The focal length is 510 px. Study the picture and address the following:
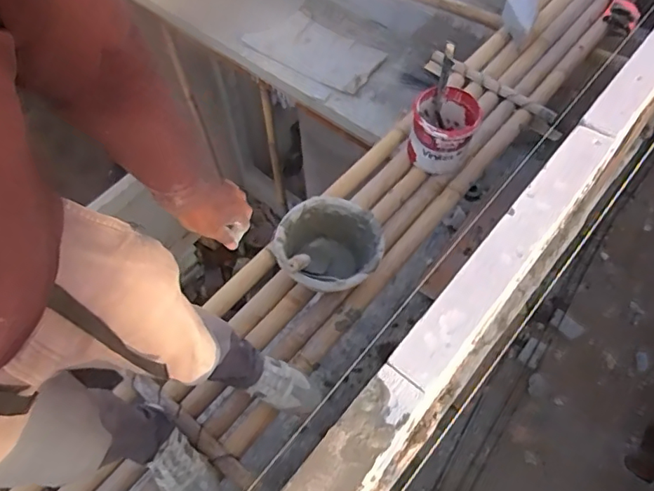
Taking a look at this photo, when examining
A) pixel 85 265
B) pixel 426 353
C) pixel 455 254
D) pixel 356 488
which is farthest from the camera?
pixel 455 254

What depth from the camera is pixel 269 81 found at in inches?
101.77

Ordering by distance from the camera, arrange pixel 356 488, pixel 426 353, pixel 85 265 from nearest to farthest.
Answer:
1. pixel 85 265
2. pixel 356 488
3. pixel 426 353

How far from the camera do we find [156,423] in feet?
3.427

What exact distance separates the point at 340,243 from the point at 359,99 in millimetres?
1292

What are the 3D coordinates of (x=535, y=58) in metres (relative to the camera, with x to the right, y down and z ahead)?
(0.735, -0.661, 1.805)

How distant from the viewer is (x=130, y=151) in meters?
0.531

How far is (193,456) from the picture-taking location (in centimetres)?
110.1

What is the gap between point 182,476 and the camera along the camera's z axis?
1.071 metres

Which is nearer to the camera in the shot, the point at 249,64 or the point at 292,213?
the point at 292,213

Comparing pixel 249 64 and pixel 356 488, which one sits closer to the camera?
pixel 356 488

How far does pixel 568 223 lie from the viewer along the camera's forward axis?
1.586 meters

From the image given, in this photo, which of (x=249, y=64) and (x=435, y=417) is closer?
(x=435, y=417)

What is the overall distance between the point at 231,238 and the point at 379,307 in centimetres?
128.9

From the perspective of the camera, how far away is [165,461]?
107.7 centimetres

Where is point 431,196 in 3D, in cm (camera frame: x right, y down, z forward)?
(30.5, -14.2, 148.5)

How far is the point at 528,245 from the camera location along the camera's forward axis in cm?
81.5

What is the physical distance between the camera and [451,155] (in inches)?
57.48

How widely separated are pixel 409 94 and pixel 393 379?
2.007m

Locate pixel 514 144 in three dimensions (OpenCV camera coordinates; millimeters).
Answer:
(866, -465, 2356)

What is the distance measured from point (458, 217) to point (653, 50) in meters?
1.150

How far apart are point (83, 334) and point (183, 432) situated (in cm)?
67.0

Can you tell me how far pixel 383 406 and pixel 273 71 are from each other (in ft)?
7.167
